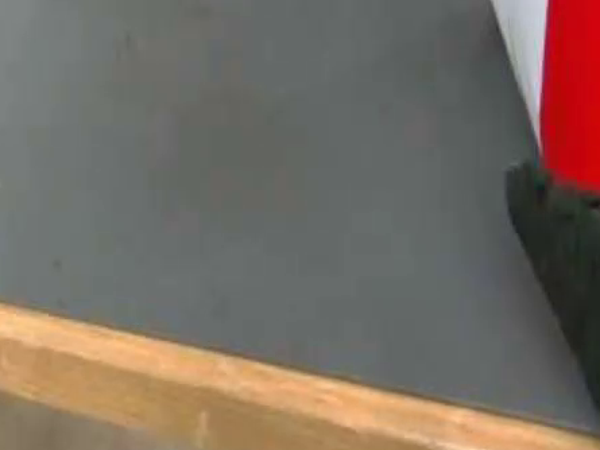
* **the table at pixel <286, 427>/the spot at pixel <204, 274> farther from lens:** The spot at pixel <204, 274>
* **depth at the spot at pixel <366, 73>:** 35 centimeters
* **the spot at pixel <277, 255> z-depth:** 25 centimeters
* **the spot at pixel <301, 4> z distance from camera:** 40 centimeters
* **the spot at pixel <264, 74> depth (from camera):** 34 centimeters
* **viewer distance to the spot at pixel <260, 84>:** 34 centimeters
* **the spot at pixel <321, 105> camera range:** 33 centimeters
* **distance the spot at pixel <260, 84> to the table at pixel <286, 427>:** 17 centimeters
